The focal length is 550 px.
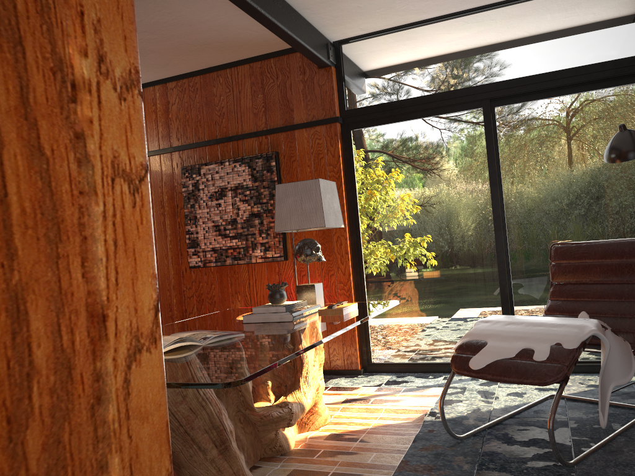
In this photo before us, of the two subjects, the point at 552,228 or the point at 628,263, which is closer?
the point at 628,263

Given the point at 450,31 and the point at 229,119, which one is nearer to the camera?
the point at 450,31

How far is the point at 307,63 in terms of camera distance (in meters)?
4.30

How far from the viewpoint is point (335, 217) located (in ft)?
10.5

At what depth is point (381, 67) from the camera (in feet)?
13.6

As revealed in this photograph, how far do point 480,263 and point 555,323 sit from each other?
142 cm

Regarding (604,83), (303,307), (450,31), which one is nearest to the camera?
(303,307)

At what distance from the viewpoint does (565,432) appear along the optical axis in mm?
2615

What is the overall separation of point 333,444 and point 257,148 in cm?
254

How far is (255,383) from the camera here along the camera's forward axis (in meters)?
2.86

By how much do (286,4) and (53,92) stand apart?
11.3 feet

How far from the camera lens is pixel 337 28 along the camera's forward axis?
13.2ft

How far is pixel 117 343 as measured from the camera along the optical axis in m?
0.39

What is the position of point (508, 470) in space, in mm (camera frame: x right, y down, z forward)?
(781, 954, 2253)

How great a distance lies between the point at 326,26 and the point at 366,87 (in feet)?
1.76

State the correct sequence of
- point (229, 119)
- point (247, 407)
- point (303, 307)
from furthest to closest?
point (229, 119) → point (303, 307) → point (247, 407)

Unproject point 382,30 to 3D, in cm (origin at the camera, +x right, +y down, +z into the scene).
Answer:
(49, -156, 413)

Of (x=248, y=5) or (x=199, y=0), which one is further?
(x=199, y=0)

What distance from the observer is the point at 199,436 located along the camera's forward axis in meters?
2.04

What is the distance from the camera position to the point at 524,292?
3.84m

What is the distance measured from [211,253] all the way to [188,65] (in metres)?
1.56

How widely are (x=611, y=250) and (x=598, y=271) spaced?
0.14 metres

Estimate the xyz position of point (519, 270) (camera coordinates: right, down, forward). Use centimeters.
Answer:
(142, 23, 385)
